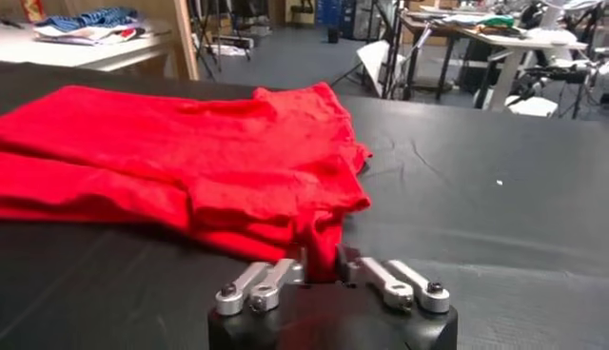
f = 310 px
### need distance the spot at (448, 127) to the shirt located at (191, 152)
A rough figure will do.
roughly 14 inches

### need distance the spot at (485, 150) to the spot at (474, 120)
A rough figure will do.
roughly 4 inches

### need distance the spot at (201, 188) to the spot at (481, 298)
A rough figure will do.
roughly 9 inches

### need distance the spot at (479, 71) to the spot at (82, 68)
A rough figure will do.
roughly 142 inches

